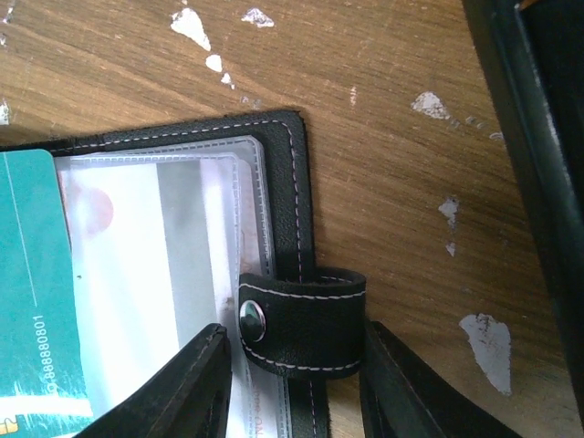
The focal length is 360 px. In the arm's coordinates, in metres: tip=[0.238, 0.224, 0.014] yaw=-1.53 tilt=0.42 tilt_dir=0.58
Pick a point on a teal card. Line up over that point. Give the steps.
Teal card: pixel (33, 273)
Spot straight below the gripper: (295, 343)
Gap right in the picture ≈ -0.077 m
Gap up in the picture ≈ 0.017 m
Picture right, in the arm's axes = (cos(yaw), sin(yaw)) = (cos(-1.53), sin(-1.53)) = (0.041, -0.999)
Picture up, in the arm's axes = (-sin(yaw), cos(yaw)) = (0.999, 0.041)
Move = gap right × picture right + gap up × picture up = -0.077 × (0.041, -0.999) + 0.017 × (0.999, 0.041) = (0.014, 0.078) m
Goal = tip + move = (0.238, 0.224) + (0.014, 0.078) = (0.252, 0.302) m
Length of the move = √(0.014² + 0.078²) = 0.079 m
Already lined up (within 0.02 m)? 0.079 ≥ 0.02, so no
